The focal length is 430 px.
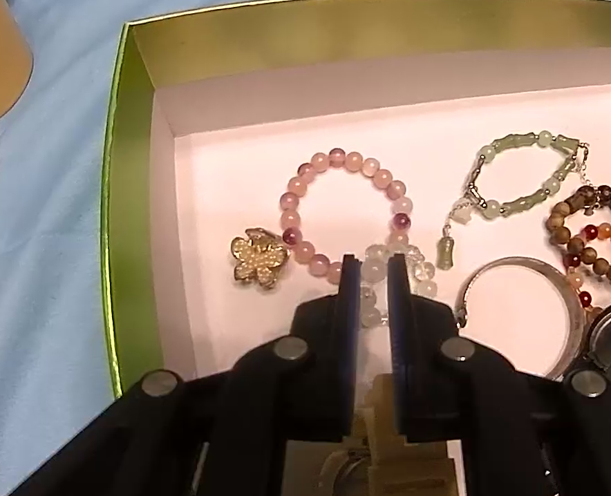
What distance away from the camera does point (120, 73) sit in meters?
0.112

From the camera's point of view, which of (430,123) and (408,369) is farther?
(430,123)

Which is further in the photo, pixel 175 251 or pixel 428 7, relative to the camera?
pixel 175 251

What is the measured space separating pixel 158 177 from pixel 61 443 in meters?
0.121

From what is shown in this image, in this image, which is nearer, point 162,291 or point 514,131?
point 162,291

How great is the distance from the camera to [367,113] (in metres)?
0.188

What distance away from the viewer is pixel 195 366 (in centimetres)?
15.2

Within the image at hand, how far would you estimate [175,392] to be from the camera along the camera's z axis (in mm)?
76

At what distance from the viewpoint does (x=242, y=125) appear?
0.184 metres

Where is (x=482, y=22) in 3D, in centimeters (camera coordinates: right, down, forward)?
(7.0, -8.8, 14.0)

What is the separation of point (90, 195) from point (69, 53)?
97 millimetres

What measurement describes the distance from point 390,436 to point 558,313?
10.9cm

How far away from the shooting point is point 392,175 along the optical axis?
177 millimetres

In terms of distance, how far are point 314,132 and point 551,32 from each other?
0.120 metres

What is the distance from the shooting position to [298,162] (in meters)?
0.181

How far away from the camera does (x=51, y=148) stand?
0.183 meters

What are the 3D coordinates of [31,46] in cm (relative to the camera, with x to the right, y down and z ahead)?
(-17.8, -11.1, 20.3)

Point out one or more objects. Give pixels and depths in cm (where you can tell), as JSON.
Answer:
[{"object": "shallow cardboard box", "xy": [133, 149], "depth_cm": 12.3}, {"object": "knobbly gold flower brooch", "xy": [259, 258], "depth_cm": 15.7}, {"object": "round pink bead bracelet", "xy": [344, 215]}, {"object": "smooth clear bangle", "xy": [524, 318]}]
